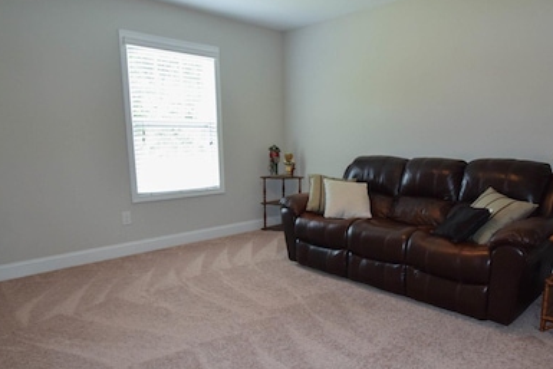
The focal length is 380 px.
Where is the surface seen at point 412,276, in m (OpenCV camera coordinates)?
(1.01, 0.67, 2.65)

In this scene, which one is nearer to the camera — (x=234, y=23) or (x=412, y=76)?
(x=412, y=76)

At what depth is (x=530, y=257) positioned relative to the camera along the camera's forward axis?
2094 mm

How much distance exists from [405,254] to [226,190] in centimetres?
279

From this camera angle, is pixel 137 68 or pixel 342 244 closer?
pixel 342 244

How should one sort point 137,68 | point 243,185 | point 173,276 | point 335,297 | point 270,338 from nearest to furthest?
point 270,338 → point 335,297 → point 173,276 → point 137,68 → point 243,185

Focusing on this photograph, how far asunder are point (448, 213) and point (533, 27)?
5.58 feet

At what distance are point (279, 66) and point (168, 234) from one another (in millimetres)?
2607

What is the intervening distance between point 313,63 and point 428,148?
6.53 feet

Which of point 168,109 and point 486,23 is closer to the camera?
point 486,23

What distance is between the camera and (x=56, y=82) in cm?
385

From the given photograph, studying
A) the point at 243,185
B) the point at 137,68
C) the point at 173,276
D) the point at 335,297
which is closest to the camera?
the point at 335,297

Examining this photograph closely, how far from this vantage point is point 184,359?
226 cm

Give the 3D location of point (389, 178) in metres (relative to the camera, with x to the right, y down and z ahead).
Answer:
(1.12, -0.05, 3.58)

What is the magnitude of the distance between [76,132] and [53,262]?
47.3 inches

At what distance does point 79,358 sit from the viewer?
238 cm

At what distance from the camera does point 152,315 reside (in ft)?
9.37

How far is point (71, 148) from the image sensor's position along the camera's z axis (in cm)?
396

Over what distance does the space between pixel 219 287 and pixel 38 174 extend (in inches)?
76.2

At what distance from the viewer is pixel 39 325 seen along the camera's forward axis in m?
2.83

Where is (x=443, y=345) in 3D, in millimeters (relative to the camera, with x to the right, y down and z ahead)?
(994, 957, 2121)

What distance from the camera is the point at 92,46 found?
13.1 ft

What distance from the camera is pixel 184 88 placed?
4.53 m
